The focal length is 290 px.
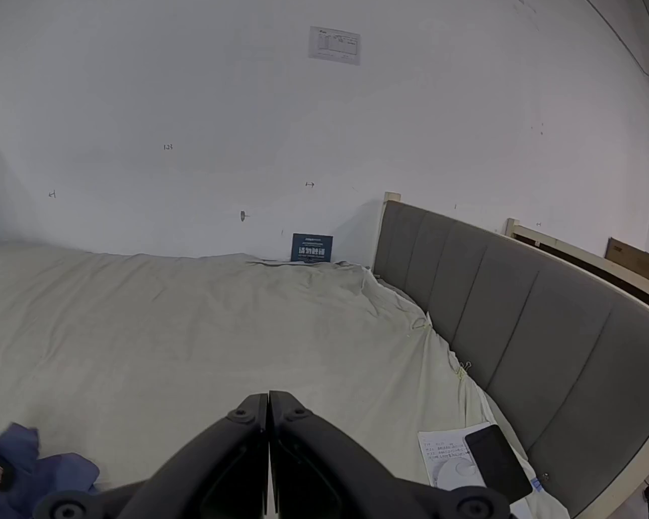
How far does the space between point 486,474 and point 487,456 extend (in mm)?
36

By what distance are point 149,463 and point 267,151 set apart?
1115 mm

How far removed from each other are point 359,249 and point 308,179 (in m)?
0.397

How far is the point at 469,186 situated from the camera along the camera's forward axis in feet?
4.412

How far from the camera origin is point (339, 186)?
47.95 inches

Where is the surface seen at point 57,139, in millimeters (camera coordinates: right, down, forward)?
(-1217, -599, 854)

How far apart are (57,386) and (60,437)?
0.400ft

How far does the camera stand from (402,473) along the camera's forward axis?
334 mm

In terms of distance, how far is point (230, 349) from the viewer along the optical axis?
555 mm

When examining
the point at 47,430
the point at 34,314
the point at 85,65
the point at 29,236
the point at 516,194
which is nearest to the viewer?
the point at 47,430

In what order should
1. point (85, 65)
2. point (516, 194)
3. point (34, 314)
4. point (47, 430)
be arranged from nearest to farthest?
point (47, 430) < point (34, 314) < point (85, 65) < point (516, 194)

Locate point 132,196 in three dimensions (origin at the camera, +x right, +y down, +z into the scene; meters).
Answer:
(-0.824, -0.289, 1.036)

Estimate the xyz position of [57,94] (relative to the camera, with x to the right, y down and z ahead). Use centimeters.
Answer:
(-120.5, -82.5, 78.3)

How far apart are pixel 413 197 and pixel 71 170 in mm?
1618

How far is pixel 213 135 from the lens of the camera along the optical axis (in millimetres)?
1045

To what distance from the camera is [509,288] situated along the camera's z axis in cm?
48.7

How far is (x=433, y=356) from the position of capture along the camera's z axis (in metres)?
0.591

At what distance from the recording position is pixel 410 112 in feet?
3.859

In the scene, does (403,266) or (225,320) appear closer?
(225,320)

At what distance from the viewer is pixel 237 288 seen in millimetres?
844

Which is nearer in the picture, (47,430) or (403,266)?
(47,430)

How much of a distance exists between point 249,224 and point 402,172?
2.389 feet

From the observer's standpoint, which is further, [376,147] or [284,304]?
[376,147]
